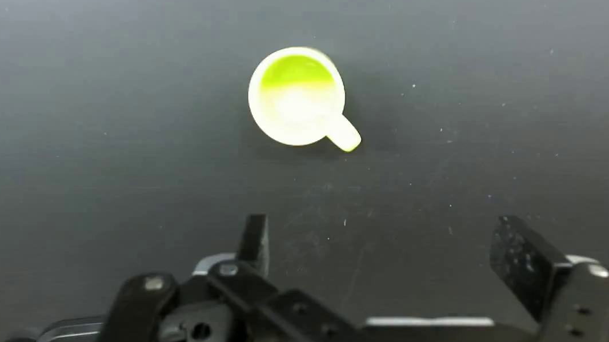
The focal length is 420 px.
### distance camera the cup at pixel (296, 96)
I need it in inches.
Approx. 18.4 inches.

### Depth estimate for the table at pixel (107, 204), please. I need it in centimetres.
Approx. 52.1 centimetres.

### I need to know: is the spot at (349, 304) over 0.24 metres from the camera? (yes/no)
Yes.

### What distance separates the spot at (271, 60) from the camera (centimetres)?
Approx. 36.8 centimetres.

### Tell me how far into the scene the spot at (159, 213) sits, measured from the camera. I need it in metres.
Approx. 0.524 metres.

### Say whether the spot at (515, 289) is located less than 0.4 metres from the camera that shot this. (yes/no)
Yes.

